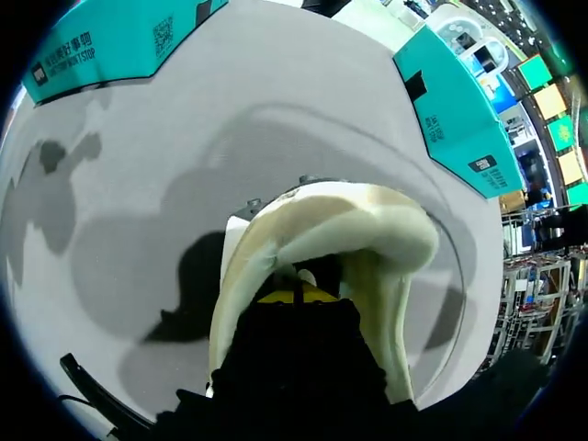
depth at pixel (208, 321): 0.12 m.
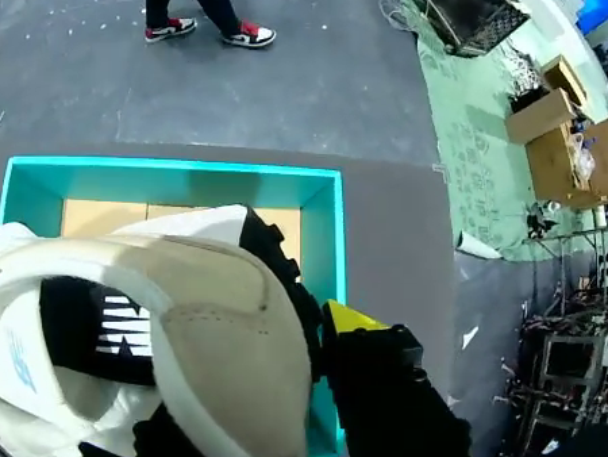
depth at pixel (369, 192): 0.44 m.
